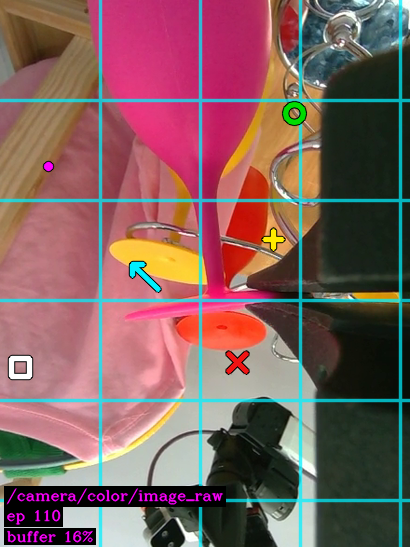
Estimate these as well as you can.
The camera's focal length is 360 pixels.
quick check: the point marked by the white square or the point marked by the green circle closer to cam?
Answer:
point marked by the white square
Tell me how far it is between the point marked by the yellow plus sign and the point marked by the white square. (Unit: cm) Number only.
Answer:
59.0
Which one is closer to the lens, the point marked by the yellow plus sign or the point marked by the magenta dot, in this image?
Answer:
point marked by the magenta dot
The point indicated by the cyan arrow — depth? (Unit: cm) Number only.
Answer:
25.2
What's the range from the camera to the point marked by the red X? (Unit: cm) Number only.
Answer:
92.8
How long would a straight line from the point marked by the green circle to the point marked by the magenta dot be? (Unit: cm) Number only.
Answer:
32.8
